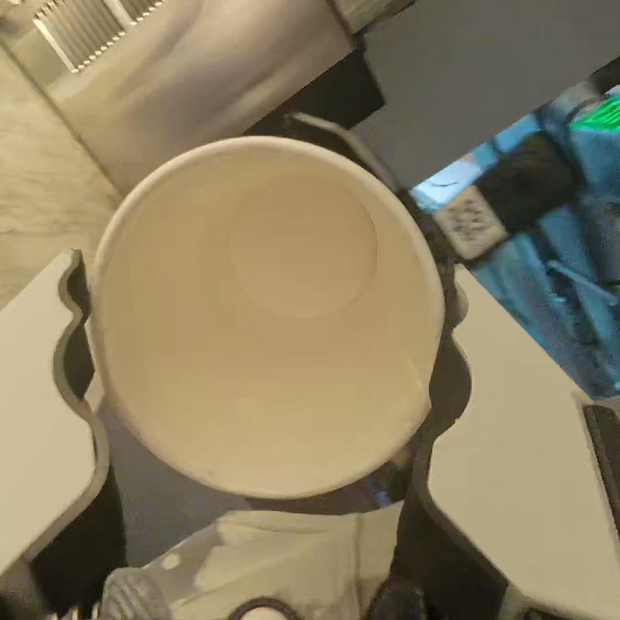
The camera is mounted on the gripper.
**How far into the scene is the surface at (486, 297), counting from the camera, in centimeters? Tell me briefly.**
Relative to the camera, the surface at (486, 297) sits at a depth of 11.8 cm.

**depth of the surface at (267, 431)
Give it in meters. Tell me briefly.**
Looking through the camera, the surface at (267, 431) is about 0.141 m away.

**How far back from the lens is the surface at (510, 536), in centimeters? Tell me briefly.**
The surface at (510, 536) is at a depth of 6.9 cm.

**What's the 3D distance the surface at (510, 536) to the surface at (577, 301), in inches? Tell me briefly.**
The surface at (510, 536) and the surface at (577, 301) are 210.9 in apart.

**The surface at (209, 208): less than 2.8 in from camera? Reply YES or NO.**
NO

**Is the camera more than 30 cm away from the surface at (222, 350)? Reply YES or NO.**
NO

